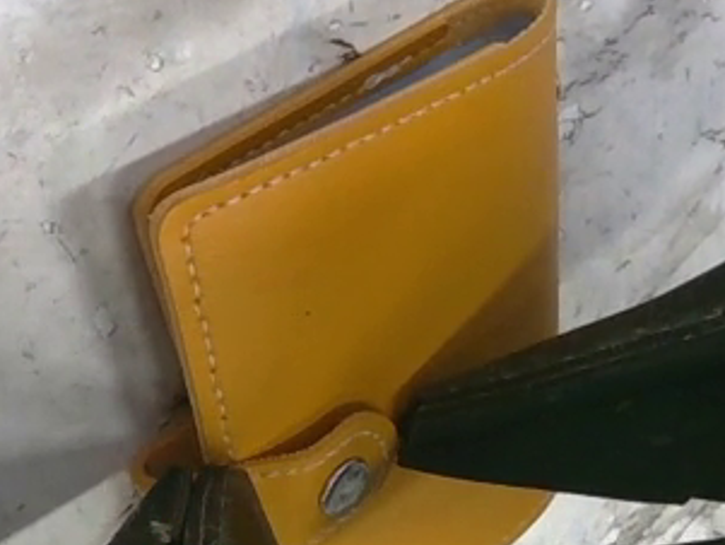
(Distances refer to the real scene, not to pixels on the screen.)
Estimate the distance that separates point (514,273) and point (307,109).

0.046 m

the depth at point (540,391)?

0.156 m

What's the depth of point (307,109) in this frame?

0.149 m

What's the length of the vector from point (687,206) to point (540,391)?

0.105 m

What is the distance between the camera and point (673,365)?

0.150 m

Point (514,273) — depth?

0.172 m

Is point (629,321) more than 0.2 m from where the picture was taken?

nope

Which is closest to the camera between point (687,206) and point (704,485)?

point (704,485)

